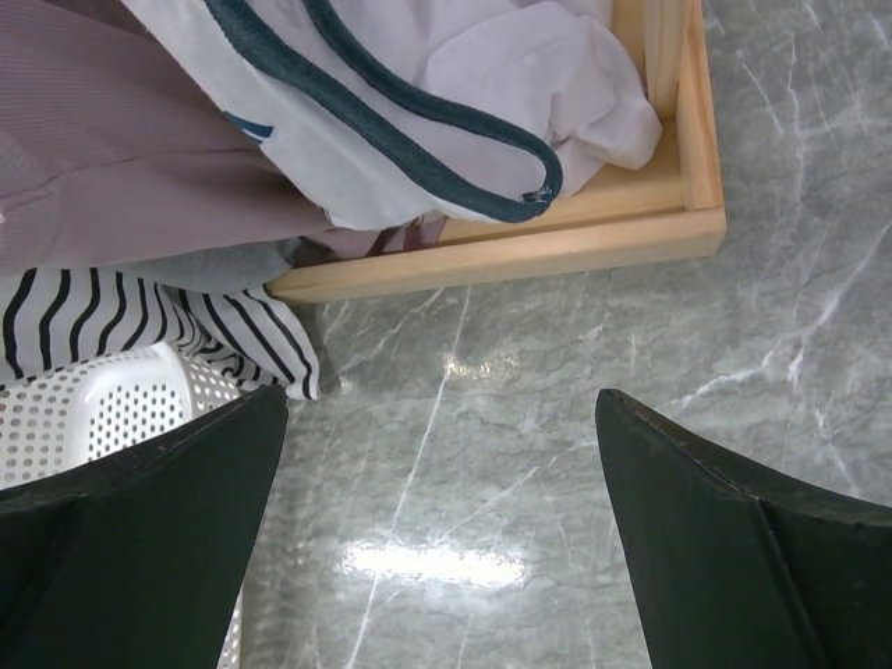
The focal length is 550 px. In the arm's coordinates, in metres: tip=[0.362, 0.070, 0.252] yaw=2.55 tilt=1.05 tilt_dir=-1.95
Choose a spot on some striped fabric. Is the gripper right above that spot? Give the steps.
Striped fabric: at (66, 317)
Where the gripper would land: (572, 404)
Error right in the picture ≈ -0.223 m
Error up in the picture ≈ 0.042 m
Picture right, in the arm's axes = (cos(yaw), sin(yaw)) = (cos(2.55), sin(2.55)) = (-0.830, 0.558)
Picture up, in the arm's axes = (-sin(yaw), cos(yaw)) = (-0.558, -0.830)
Move = error right × picture right + error up × picture up = -0.223 × (-0.830, 0.558) + 0.042 × (-0.558, -0.830) = (0.162, -0.159) m
Goal = tip + move = (0.362, 0.070) + (0.162, -0.159) = (0.524, -0.089) m
Distance to move = √(0.162² + (-0.159)²) = 0.227 m
Lined up (within 0.02 m)? 0.227 ≥ 0.02, so no
